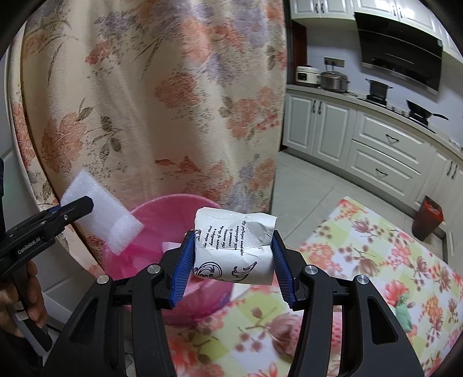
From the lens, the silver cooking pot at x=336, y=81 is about 1.224m away.
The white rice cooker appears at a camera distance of 1.409m.
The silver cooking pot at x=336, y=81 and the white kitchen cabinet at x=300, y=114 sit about 0.519m from each other.
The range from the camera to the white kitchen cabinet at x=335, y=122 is 1.336m.
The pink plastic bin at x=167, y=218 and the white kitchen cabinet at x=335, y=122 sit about 1.597m from each other.
